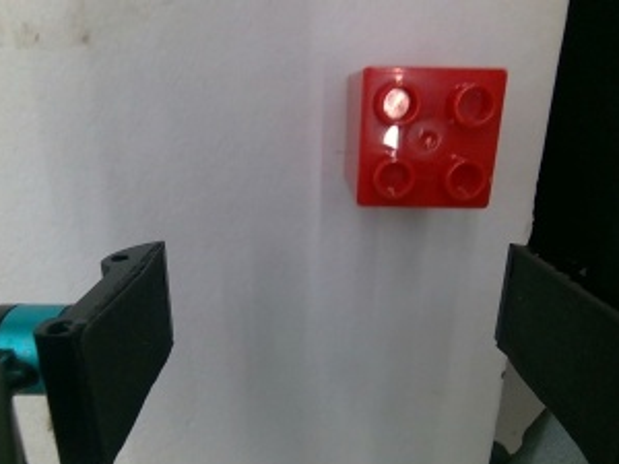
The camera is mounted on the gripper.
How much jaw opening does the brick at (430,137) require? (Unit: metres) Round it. It's about 0.03 m across.
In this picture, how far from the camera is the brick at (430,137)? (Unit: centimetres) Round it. Roughly 11 cm from the viewpoint.
